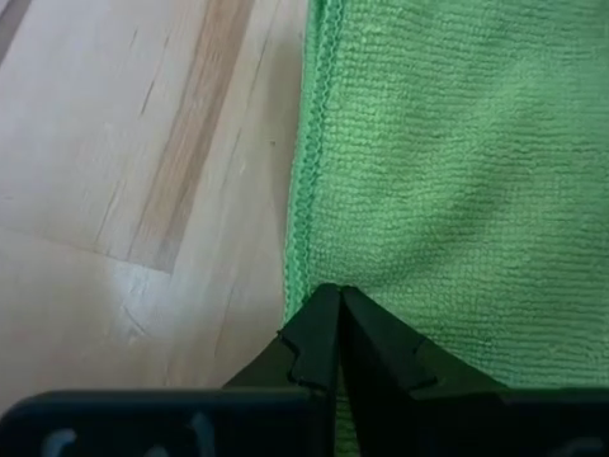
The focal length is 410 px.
Operator: Say the depth of the spot at pixel 53,377.
Robot: approx. 0.070 m
Operator: How far into the scene is the spot at pixel 504,309, counting from the camera?
Robot: approx. 0.113 m
Operator: Is the distance from the camera to the spot at pixel 227,283 smaller than the distance from the camera to the spot at pixel 556,216? True or false?
Robot: true
Operator: Judging by depth only, is the spot at pixel 594,196 nearer to the viewer than the spot at pixel 275,70? True or false?
Robot: false
Operator: Need depth of the spot at pixel 525,135 from the camera.
Robot: approx. 0.120 m
